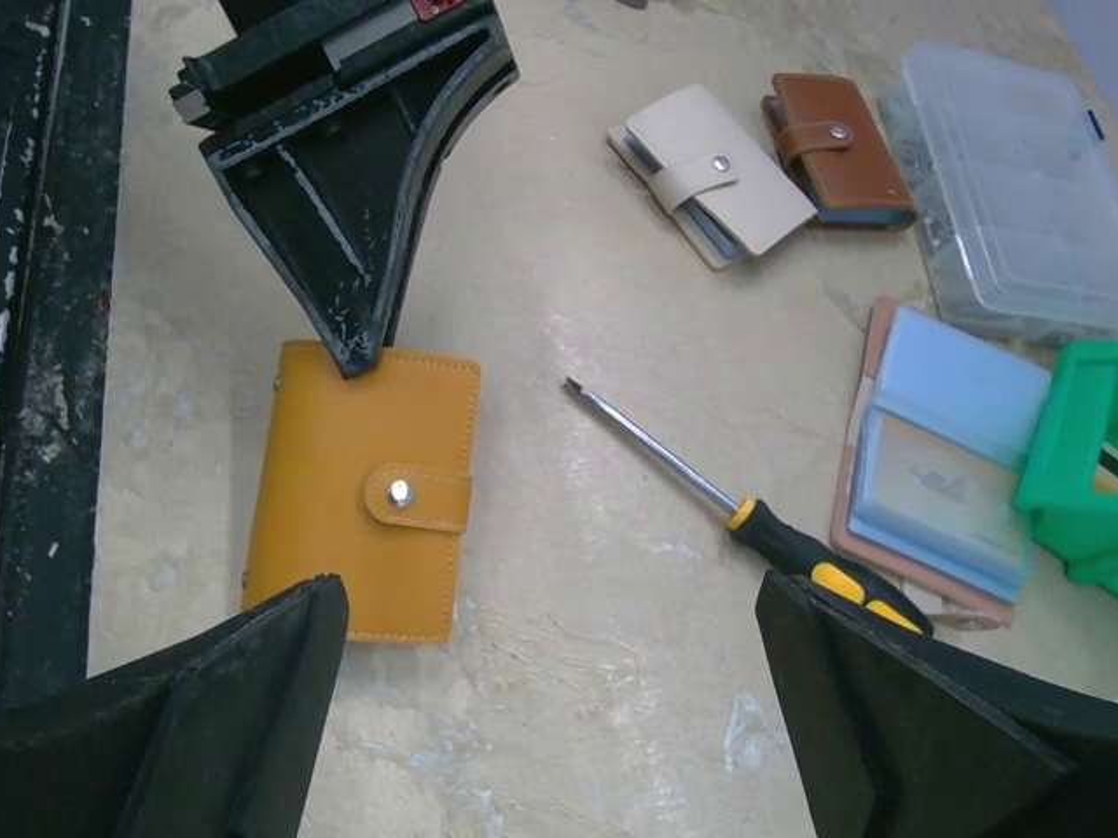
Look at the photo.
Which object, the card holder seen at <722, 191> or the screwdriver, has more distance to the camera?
the card holder
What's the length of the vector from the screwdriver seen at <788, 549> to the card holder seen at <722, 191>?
approx. 19.8 cm
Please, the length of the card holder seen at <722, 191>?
approx. 10.5 cm
